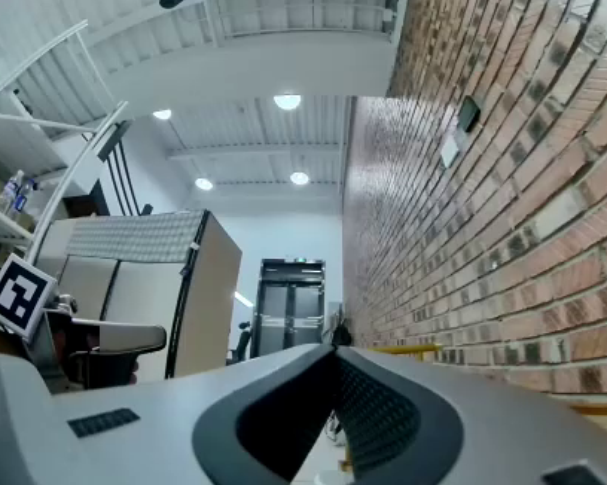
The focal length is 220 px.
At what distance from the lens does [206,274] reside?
73.55 inches

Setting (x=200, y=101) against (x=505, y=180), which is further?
(x=200, y=101)

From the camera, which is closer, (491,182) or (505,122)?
(505,122)

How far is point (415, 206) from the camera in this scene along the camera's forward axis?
1.000 m

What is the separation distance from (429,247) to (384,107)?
4.339 ft

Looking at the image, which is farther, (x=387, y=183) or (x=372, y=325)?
(x=372, y=325)

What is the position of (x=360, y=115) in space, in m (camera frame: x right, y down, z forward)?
(0.800, -1.877, 2.916)

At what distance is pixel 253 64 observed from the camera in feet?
4.588

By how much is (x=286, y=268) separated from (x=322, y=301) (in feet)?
4.614

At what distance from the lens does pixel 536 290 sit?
11.87 inches

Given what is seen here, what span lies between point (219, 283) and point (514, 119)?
2283mm

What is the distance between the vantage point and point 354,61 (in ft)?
4.193

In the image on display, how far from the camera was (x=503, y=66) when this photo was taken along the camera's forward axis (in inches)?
12.67

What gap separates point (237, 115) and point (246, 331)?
4.872 m

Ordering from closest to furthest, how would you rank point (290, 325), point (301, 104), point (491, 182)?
point (491, 182)
point (301, 104)
point (290, 325)

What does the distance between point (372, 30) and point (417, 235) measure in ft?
5.620

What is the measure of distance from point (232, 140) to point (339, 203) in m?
3.748

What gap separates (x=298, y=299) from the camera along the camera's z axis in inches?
242.20

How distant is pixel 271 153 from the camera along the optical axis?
5989 millimetres

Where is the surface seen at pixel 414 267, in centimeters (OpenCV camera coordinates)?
(53.8, 12.4, 100.1)

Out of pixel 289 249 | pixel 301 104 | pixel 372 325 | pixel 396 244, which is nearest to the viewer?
pixel 396 244

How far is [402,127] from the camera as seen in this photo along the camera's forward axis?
113.8cm

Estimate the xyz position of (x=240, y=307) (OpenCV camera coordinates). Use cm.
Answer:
(-141.1, 142.4, 485.2)
